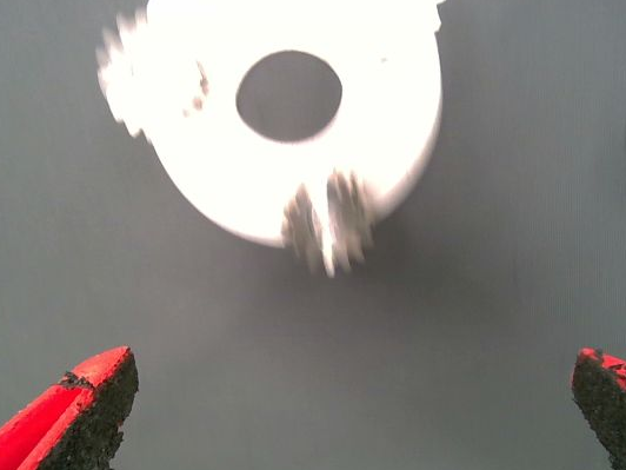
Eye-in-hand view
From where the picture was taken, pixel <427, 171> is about 8.5 in away.
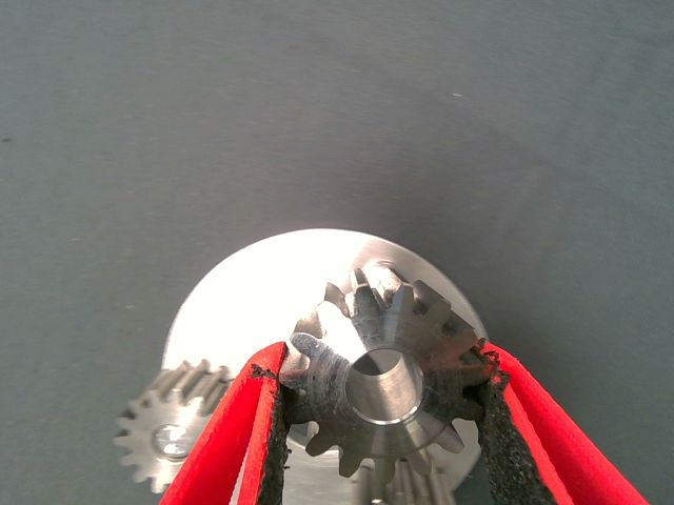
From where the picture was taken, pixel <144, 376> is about 6.7 in away.
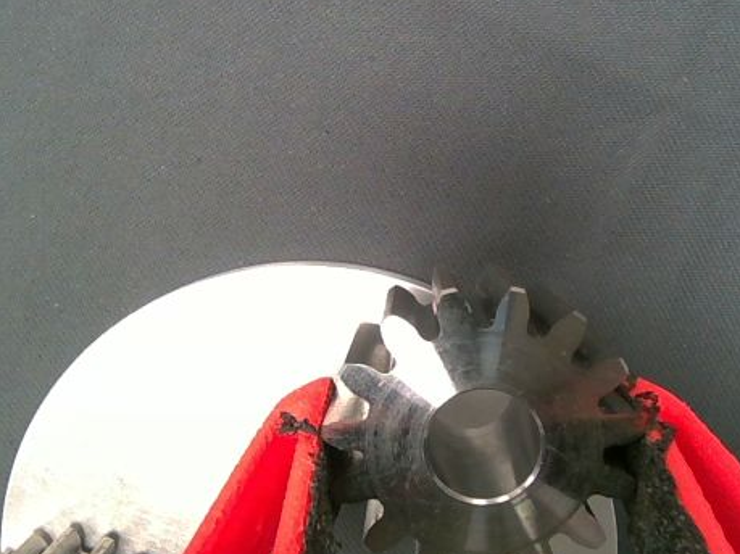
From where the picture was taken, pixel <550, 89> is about 5.1 in away.
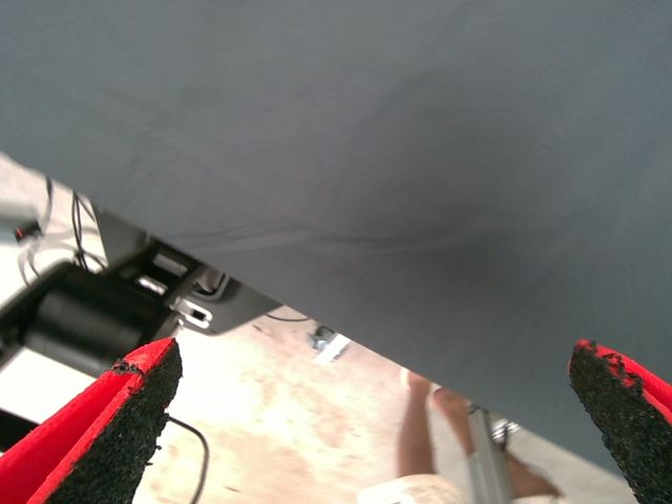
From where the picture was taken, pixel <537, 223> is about 9.9 in away.
